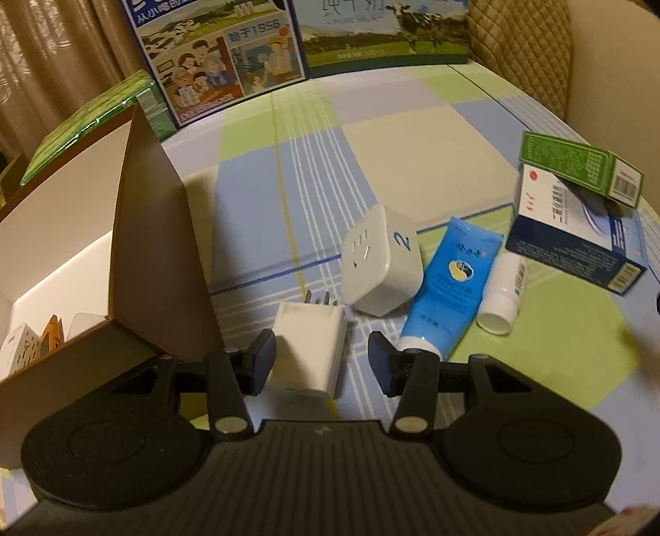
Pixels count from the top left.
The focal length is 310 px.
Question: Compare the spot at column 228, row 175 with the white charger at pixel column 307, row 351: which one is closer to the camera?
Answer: the white charger at pixel column 307, row 351

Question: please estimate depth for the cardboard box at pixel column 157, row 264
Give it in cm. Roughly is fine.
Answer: 14 cm

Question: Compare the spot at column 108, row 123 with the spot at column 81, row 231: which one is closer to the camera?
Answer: the spot at column 108, row 123

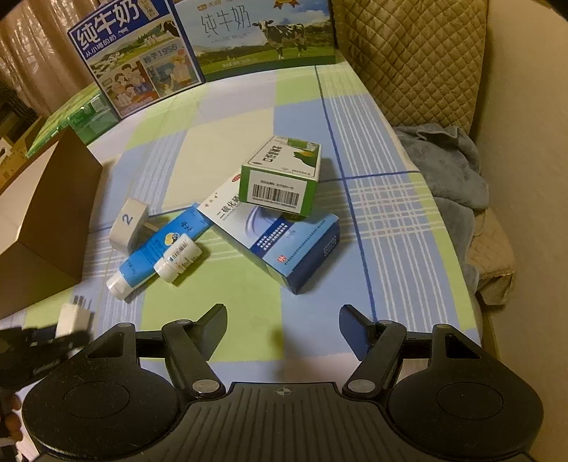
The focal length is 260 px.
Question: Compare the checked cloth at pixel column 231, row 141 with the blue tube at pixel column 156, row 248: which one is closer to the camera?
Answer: the blue tube

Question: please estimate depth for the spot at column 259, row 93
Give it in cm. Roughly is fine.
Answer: 40 cm

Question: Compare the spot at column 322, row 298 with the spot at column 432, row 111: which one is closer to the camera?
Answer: the spot at column 322, row 298

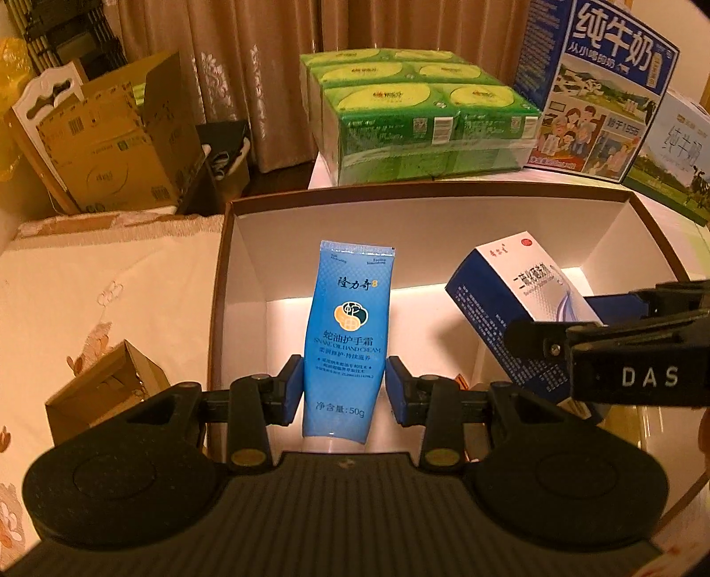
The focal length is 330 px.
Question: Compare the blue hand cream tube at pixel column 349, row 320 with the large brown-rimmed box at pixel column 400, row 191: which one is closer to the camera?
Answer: the blue hand cream tube

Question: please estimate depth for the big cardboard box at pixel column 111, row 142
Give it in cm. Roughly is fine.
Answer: 63 cm

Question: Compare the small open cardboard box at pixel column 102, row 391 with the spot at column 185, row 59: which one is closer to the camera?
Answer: the small open cardboard box at pixel column 102, row 391

